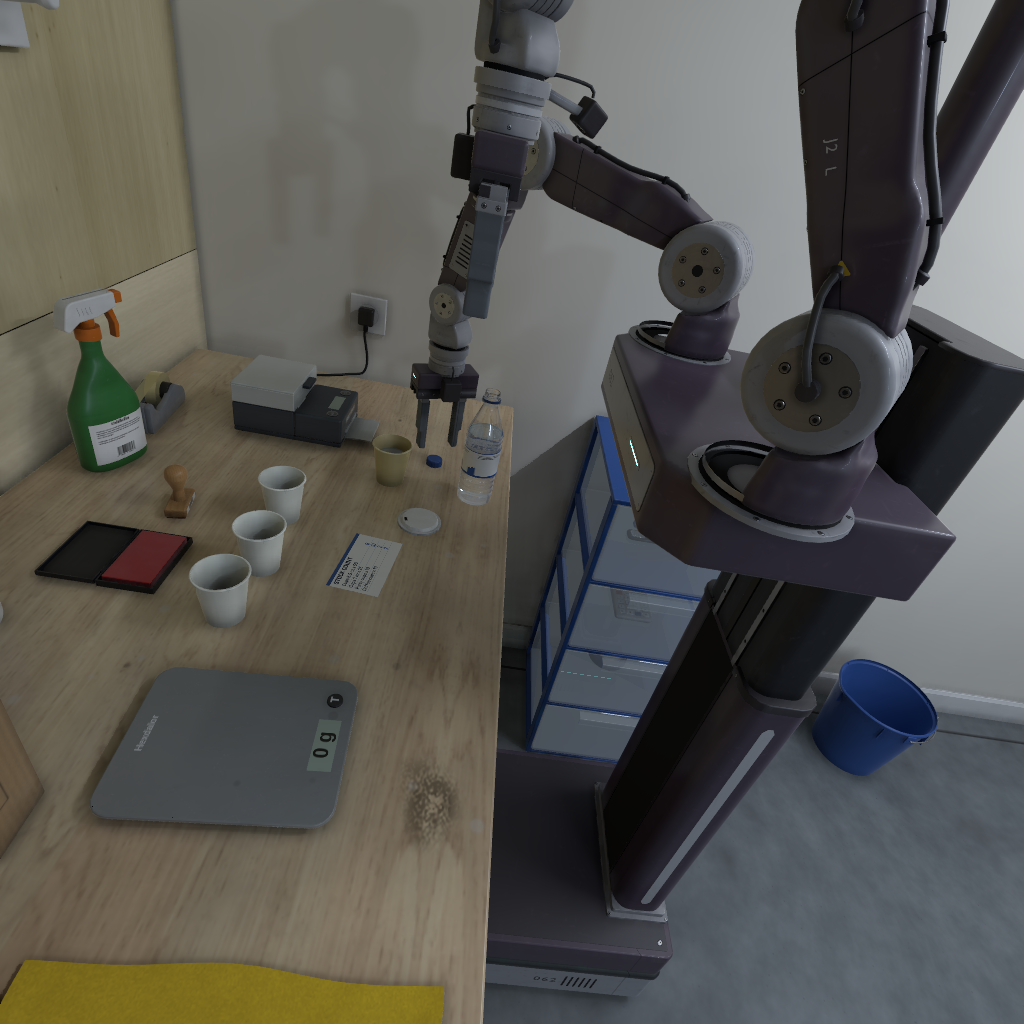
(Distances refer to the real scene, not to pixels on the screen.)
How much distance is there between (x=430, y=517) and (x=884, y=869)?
63.33 inches

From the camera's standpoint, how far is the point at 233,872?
52.9 centimetres

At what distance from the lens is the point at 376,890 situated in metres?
0.54

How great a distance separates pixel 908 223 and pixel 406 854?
0.65m

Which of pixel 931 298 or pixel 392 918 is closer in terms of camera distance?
pixel 392 918

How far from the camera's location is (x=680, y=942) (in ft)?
4.44

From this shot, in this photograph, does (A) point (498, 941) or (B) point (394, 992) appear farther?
(A) point (498, 941)

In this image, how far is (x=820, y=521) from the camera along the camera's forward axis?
466mm

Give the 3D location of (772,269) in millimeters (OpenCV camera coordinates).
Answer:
(573, -533, 1295)

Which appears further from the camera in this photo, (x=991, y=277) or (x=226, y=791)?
(x=991, y=277)

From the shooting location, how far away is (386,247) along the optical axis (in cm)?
128.8

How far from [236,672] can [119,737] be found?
4.80 inches

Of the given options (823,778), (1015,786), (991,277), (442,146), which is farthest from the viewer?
(1015,786)

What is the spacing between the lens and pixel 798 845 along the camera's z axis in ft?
5.26

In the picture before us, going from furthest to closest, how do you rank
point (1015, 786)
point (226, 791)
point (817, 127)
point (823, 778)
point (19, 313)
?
point (1015, 786) > point (823, 778) > point (19, 313) > point (226, 791) > point (817, 127)

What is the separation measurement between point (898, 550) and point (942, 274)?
1.13 metres

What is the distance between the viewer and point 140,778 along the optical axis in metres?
0.56

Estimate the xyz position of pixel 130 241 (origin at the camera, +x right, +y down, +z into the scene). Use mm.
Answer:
(-689, -489, 1064)

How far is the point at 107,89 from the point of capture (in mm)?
941

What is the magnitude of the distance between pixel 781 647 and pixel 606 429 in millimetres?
790

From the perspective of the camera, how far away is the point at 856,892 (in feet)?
5.01

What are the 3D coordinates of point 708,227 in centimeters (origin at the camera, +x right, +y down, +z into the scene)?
(23.6, -34.1, 70.6)

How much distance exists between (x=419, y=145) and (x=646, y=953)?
162.5 cm
